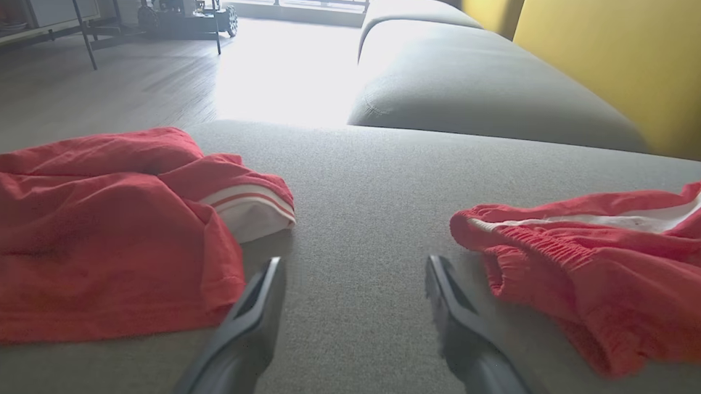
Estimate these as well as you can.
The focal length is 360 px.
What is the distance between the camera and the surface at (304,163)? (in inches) 14.4 in
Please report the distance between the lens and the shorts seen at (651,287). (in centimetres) 16.7 cm
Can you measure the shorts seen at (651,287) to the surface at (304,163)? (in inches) 11.4 in
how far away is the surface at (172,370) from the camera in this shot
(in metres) 0.179 m
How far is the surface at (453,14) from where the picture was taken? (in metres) 1.884 m
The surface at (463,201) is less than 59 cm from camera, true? yes
